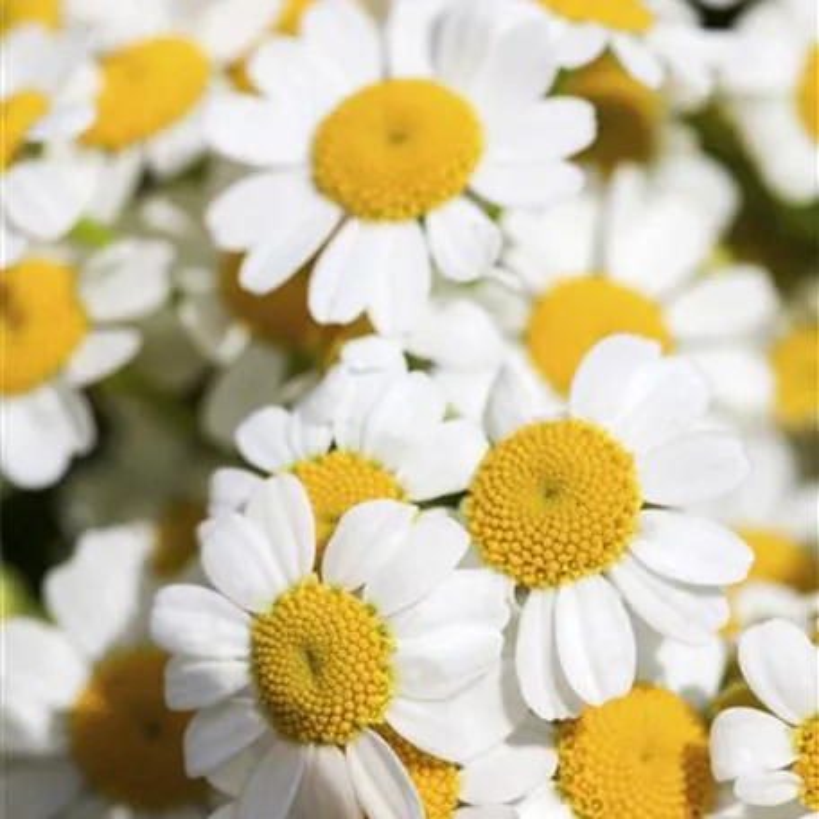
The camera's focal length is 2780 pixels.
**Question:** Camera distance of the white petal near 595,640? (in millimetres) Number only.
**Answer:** 122

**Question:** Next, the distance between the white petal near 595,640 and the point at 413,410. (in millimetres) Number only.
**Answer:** 14

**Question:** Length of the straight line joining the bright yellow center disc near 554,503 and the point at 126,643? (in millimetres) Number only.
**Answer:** 28

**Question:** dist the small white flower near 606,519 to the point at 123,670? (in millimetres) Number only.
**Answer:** 29

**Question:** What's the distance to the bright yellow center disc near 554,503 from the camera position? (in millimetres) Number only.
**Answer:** 124

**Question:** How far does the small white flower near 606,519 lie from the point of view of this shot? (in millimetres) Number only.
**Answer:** 124

